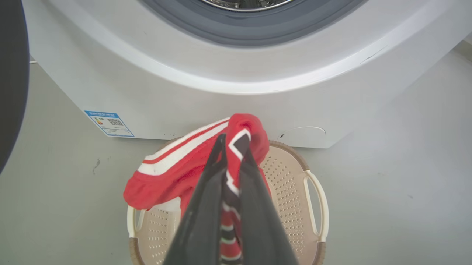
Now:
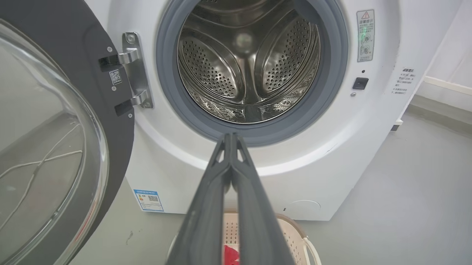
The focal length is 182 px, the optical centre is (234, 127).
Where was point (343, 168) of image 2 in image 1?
[375, 86]
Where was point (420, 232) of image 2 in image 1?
[418, 163]
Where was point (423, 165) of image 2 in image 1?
[433, 94]
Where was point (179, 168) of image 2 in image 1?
[136, 79]
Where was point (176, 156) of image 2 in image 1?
[126, 59]
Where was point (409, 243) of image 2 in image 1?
[407, 173]
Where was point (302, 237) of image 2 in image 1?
[304, 169]
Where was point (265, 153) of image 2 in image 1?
[269, 58]
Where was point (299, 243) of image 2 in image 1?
[298, 175]
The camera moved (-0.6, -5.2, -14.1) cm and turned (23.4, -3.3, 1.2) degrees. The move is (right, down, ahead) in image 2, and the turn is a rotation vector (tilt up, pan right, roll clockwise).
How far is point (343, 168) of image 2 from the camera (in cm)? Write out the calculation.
Match in image 1: (375, 86)
Lens distortion: small
Without the rotation = (375, 86) rotated by (-23.4, 3.3, -1.2) degrees = (391, 158)
Shift in x = 391 - 343 = 48 px
Pixels from centre = 391 - 234 = 157 px
Depth = (focal length * move right - pixels from centre * move ahead) / shift = (182 * (-0.6) - 157 * (-14.1)) / 48 = (-109.2 - (-2213.7)) / 48 = 2104.5 / 48 = 43.8 cm
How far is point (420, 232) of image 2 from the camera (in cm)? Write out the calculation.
Match in image 1: (418, 163)
Lens distortion: too large to triangulate
Estimated depth ~ 57.5 cm
